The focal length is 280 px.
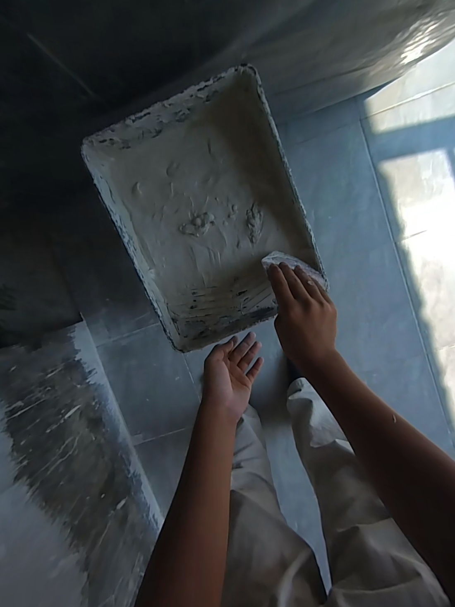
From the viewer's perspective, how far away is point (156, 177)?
45.8cm

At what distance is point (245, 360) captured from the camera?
1.528ft

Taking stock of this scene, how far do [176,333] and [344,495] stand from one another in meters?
0.43

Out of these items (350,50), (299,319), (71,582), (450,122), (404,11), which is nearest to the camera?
(299,319)

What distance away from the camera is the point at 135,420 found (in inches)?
40.62

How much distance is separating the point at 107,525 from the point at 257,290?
82.3 centimetres

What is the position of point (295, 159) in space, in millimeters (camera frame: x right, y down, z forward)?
(211, -449, 860)

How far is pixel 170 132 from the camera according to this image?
0.45 metres

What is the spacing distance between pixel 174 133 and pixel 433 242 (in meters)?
0.87

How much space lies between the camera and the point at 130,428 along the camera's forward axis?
1.03 meters

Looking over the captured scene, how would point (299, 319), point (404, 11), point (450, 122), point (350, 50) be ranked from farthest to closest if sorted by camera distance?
point (450, 122) > point (350, 50) > point (404, 11) > point (299, 319)

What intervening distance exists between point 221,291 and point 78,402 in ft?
2.14

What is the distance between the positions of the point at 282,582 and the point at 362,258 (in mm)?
817

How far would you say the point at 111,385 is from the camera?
1.01m

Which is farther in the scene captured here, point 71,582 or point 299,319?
point 71,582

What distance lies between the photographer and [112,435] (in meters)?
0.94

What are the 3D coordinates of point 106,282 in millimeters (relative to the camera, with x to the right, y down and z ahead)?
(-423, -73, 963)

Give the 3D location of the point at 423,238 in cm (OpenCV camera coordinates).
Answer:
(63.4, -20.9, 89.2)

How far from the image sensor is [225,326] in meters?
0.48

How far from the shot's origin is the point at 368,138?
2.830ft

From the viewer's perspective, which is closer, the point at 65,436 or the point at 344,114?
the point at 65,436

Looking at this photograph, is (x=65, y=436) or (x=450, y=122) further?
(x=450, y=122)

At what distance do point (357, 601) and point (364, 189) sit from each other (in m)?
0.95
